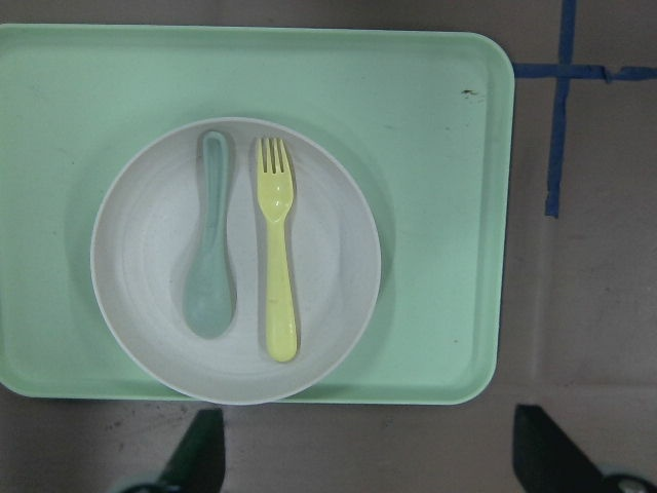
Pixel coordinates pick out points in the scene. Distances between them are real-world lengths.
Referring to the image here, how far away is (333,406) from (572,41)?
27.4cm

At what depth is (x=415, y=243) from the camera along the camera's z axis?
0.989 feet

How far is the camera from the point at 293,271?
303mm

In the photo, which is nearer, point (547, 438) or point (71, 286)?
point (547, 438)

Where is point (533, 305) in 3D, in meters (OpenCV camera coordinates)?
(0.129, 0.041, 0.309)

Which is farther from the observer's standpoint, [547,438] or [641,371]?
[641,371]

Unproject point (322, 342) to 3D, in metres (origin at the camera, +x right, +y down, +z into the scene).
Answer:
(-0.008, 0.065, 0.310)

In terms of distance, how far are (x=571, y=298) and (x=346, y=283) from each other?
0.482 ft

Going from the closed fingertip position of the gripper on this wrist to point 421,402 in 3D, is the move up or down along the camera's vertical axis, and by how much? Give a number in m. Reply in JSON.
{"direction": "down", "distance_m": 0.046}

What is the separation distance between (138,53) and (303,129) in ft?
0.354

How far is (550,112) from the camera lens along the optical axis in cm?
29.1

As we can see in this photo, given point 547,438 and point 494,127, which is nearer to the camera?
point 547,438

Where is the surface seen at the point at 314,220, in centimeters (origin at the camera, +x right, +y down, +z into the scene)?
(-1.3, -1.4, 29.7)

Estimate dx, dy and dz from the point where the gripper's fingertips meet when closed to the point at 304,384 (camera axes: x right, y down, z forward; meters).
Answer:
(-0.030, 0.029, 0.141)

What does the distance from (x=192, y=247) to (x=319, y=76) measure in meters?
0.131

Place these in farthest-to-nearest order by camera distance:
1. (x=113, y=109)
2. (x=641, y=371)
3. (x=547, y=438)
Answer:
(x=641, y=371) > (x=113, y=109) > (x=547, y=438)

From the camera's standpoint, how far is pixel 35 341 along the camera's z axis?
304 mm

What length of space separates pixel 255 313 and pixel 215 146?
108 millimetres

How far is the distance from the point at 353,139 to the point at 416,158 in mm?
41

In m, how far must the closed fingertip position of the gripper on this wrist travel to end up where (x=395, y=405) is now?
0.167

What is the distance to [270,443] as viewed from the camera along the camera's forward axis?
1.047ft

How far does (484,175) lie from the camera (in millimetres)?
296

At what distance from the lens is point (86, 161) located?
292 mm

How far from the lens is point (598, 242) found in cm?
30.4

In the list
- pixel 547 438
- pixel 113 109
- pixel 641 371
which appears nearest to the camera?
pixel 547 438

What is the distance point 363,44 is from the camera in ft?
0.928

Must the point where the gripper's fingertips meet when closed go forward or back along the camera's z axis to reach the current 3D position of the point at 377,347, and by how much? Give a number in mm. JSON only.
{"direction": "forward", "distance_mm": 151}
